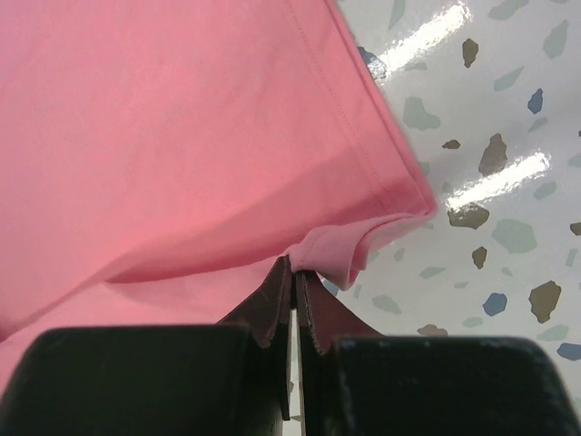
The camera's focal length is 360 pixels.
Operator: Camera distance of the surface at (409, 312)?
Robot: 22.7 cm
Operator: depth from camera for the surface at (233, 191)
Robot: 23.6 cm
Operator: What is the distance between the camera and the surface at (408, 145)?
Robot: 19.8 cm
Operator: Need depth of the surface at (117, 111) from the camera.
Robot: 24.2 cm
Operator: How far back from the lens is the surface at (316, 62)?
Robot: 19.8 cm
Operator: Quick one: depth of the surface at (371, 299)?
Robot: 23.2 cm
